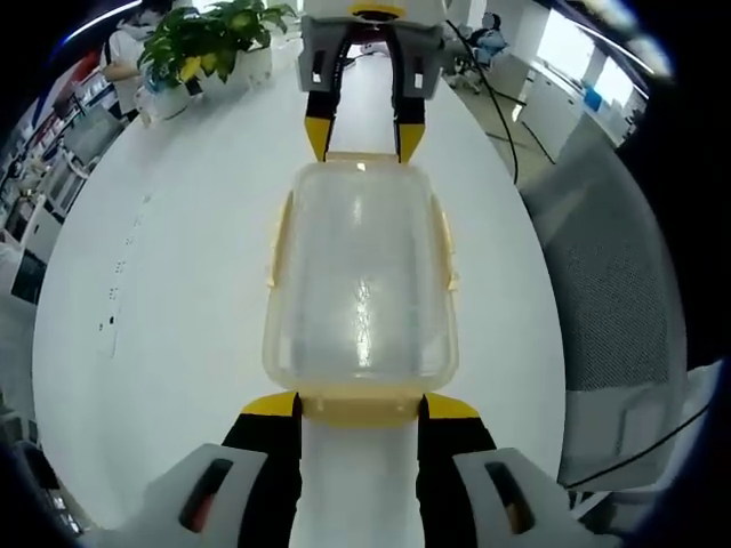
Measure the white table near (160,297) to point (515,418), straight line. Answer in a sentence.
The distance from the white table near (160,297) to point (515,418) is 0.416 metres.
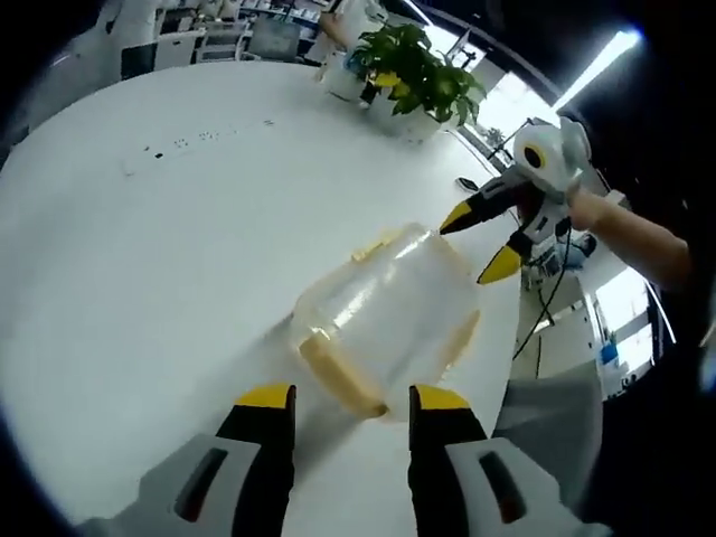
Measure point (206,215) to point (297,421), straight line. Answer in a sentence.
The distance from point (206,215) to point (297,421) is 0.212 metres.
